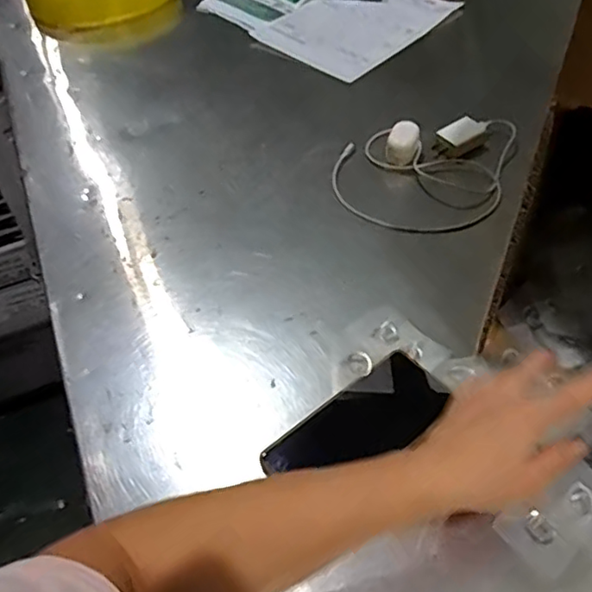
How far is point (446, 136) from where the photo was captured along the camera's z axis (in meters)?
0.753

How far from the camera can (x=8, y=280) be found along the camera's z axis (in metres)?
1.171

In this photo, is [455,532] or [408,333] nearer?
[455,532]

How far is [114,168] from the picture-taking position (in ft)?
2.562

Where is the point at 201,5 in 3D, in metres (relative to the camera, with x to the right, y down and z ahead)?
(-0.162, -0.498, 1.050)

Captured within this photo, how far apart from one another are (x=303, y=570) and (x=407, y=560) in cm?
12.2

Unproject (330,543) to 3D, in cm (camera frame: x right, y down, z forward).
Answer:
(2.0, 14.4, 35.7)

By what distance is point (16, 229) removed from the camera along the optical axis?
3.641 feet

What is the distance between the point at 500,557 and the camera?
17.68 inches

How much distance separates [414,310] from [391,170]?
8.15 inches

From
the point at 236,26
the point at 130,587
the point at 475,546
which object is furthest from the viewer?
the point at 236,26

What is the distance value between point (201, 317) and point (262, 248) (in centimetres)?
10.9

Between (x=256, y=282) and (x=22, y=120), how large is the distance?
19.33 inches

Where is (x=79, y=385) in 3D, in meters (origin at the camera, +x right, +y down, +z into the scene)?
(-0.200, 0.083, 0.567)

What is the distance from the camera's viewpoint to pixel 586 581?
43.7cm

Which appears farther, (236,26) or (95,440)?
(236,26)

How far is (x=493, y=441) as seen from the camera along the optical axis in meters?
0.389

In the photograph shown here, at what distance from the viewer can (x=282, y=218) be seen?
27.40 inches

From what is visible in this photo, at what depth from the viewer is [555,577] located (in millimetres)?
441

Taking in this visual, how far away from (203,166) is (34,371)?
2.764 feet

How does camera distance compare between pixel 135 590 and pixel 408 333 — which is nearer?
pixel 135 590

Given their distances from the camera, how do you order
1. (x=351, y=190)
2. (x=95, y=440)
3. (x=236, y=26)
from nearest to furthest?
(x=95, y=440) < (x=351, y=190) < (x=236, y=26)

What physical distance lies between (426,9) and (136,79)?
48.7cm
